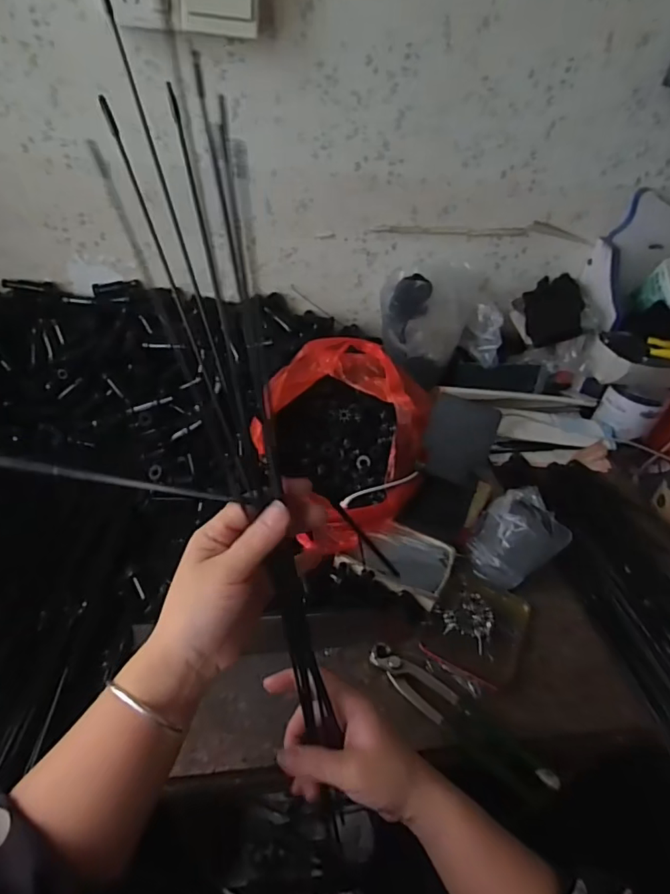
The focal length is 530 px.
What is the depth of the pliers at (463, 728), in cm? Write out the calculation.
Edge pixels: (379, 643), (545, 802)
Real size across the view ≈ 22.3 cm
Apparent size = √((545 - 379)² + (802 - 643)²) = 230 px
Distance from the camera = focal length · real size / apparent size = 530 · 22.3 / 230 = 51.4 cm
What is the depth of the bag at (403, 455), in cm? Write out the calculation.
Edge pixels: (349, 337), (349, 553)
Real size across the view ≈ 27.3 cm
Apparent size = 553 - 337 = 216 px
Distance from the camera = focal length · real size / apparent size = 530 · 27.3 / 216 = 67.0 cm
